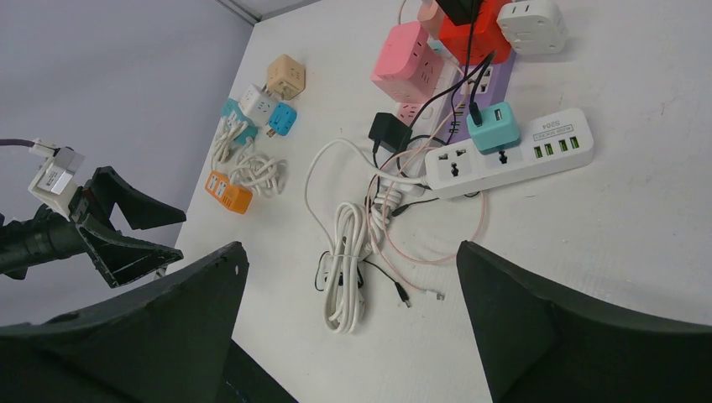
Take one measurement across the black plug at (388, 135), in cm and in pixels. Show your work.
Actual size ≈ 5.0 cm
Edge pixels: (370, 128), (407, 142)
Apparent size = √((407 − 370)² + (142 − 128)²) = 40 px
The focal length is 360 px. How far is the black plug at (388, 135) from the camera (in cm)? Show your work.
Distance = focal length × actual size / apparent size = 360 × 5.0 / 40 = 45.0 cm
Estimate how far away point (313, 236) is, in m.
0.580
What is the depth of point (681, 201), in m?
0.295
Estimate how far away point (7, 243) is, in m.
0.413
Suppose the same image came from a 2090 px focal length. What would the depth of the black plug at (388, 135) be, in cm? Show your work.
Distance = focal length × actual size / apparent size = 2090 × 5.0 / 40 = 261.2 cm
